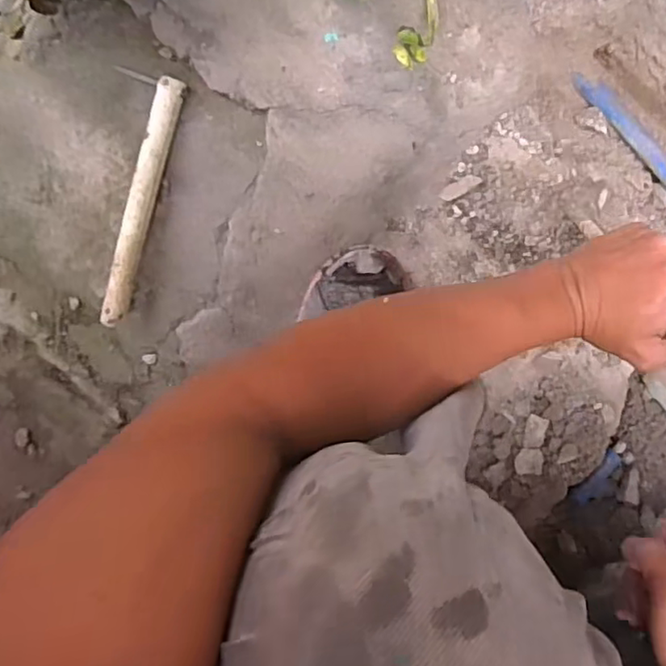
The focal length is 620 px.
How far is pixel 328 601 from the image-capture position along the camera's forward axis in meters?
0.168

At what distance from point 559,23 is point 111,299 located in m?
0.471

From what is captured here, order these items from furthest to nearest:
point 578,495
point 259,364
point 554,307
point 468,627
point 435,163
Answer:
1. point 578,495
2. point 435,163
3. point 554,307
4. point 259,364
5. point 468,627

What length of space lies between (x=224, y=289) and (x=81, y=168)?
16.6cm

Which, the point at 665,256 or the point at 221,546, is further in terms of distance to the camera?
the point at 665,256

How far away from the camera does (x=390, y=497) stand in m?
0.192

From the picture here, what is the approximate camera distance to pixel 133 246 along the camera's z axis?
22.52 inches

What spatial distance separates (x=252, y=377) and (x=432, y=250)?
343 mm

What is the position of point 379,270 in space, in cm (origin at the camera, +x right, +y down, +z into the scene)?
(4.4, -5.7, 55.1)

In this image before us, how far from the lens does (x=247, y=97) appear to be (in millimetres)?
529

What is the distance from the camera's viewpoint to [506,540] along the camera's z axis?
7.34 inches

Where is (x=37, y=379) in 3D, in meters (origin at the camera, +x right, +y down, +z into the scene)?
(-0.291, 0.043, 0.690)

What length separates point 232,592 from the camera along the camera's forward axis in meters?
0.205

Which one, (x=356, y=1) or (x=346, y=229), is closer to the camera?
(x=356, y=1)

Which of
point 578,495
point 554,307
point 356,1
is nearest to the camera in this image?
point 554,307

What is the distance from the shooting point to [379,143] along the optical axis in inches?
21.18

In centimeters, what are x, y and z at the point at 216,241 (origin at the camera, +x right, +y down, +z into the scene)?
(-9.9, -8.4, 57.1)

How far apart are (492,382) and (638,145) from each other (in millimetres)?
281

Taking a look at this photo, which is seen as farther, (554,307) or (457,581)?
(554,307)

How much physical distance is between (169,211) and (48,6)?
178 millimetres

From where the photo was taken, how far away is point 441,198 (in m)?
0.575

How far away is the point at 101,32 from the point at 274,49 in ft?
0.517

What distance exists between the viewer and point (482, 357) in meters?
0.378
